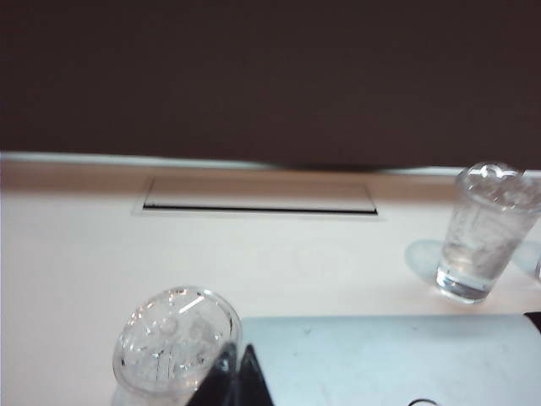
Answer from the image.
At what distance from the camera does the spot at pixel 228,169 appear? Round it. 0.72m from the camera.
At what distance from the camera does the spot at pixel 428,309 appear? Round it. 0.46m from the camera.
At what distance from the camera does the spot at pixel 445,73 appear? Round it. 0.63m from the camera.
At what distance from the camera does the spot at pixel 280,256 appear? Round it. 0.52m from the camera.
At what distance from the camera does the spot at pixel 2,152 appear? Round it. 0.67m from the camera.
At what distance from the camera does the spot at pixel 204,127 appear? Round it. 0.66m from the camera.
